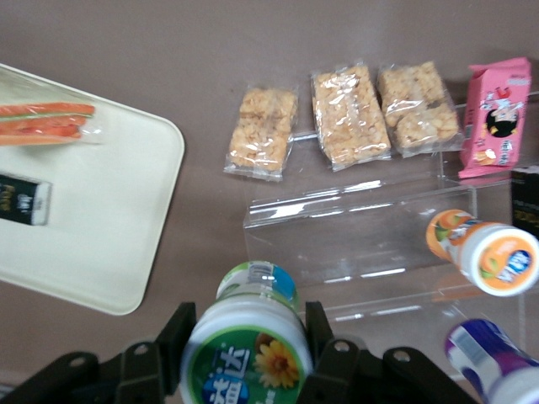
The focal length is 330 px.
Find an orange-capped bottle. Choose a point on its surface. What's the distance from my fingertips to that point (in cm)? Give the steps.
Where the fingertips would meet: at (252, 314), depth ≈ 15.5 cm
Orange-capped bottle: at (482, 251), depth ≈ 24.5 cm
Forward = object depth − fingertip depth = 24.5 − 15.5 = 9.0 cm
Right of the fingertips ≈ 16.9 cm
Down from the fingertips ≈ -1.6 cm
Straight-line distance = √(forward² + right² + down²) = √(9.0² + 16.9² + (-1.6)²) = 19.2 cm
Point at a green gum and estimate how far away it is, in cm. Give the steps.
Position in the image: (248, 342)
Edges: (192, 332), (304, 332)
Span in the image = 304 − 192 = 112 px
Actual span ≈ 4.5 cm
Depth = focal length × actual span ÷ span in the image = 330 × 4.5 ÷ 112 = 13.3 cm
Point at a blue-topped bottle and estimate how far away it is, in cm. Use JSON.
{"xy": [497, 360], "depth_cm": 22.7}
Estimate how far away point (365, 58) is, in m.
0.385
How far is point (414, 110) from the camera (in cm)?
35.2
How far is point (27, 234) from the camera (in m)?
0.423
